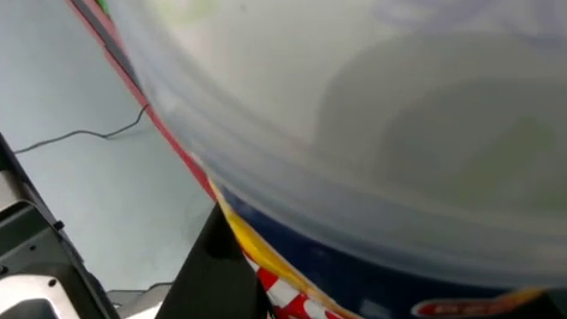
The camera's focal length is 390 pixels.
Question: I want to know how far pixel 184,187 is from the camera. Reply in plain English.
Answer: Close to 4.1 feet.

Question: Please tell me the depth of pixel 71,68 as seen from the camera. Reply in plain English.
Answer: I'd say 5.0 feet.

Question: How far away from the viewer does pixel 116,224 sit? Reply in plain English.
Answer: Around 4.1 feet.

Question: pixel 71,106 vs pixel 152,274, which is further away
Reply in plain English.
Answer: Pixel 71,106 sits farther back.

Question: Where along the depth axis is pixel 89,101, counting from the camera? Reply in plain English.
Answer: I'd say 4.7 feet.

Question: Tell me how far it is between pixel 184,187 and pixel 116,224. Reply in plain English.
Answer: That's roughly 0.8 feet.

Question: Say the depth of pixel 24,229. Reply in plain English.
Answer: Depth: 1.4 feet.

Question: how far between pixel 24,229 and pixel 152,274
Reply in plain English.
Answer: That's roughly 2.6 feet.

